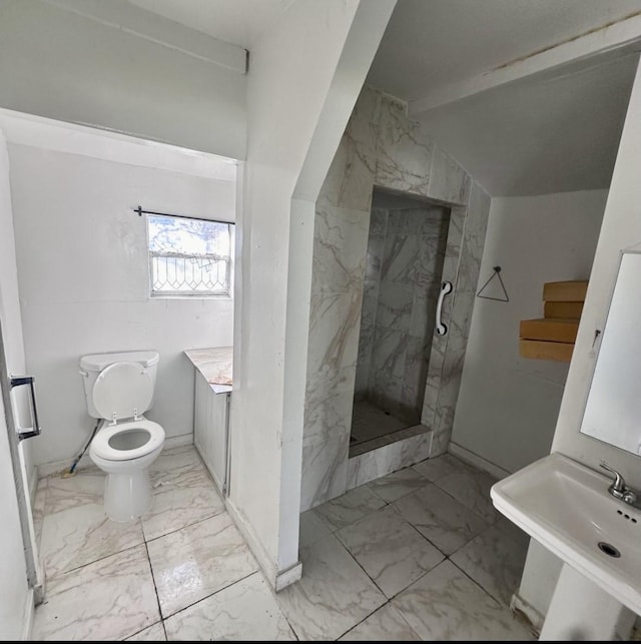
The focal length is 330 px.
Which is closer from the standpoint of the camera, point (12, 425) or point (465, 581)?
point (12, 425)

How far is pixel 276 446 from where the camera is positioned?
139 centimetres

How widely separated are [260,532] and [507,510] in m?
1.14

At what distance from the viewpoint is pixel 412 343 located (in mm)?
3020

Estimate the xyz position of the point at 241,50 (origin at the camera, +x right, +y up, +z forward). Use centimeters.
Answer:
(-34, 118, 141)

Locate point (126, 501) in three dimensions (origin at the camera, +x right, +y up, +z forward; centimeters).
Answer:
(-108, -99, 181)

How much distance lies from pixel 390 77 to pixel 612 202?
116 centimetres

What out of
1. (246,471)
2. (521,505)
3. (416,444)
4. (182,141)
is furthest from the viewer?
(416,444)

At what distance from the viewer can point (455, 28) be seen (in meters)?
1.28

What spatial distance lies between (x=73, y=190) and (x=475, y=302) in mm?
2788

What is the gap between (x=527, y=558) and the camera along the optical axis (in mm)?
1388

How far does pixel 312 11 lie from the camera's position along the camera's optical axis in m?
1.04

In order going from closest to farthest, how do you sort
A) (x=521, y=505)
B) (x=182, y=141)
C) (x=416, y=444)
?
(x=521, y=505)
(x=182, y=141)
(x=416, y=444)

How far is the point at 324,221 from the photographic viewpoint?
1667mm

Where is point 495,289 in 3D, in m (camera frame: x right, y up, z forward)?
(1.27, 0.23, 2.37)

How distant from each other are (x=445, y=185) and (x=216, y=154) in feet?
4.74

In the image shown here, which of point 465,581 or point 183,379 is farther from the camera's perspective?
point 183,379

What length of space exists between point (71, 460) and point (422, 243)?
3.13 metres

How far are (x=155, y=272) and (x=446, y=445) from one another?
8.62 feet

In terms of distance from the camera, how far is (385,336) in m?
3.28

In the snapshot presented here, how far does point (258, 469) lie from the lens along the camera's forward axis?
5.14 feet

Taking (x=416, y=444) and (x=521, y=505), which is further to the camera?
(x=416, y=444)

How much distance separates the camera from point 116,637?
117cm
